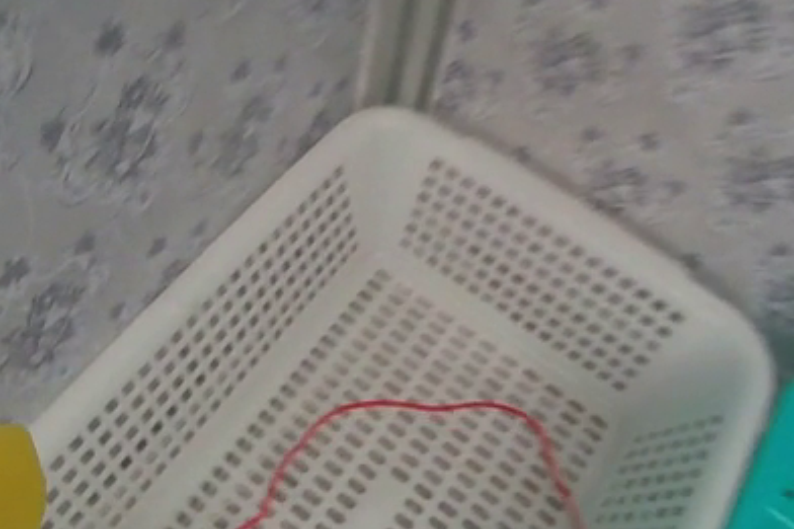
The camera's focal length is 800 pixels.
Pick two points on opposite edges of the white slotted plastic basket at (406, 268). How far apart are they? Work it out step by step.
Physical size ≈ 33.0 cm
Edges: (75, 384), (772, 384)
Size in pixels = 772 - 75 = 697 px
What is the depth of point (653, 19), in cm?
36.7
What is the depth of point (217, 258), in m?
0.391
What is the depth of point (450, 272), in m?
0.499
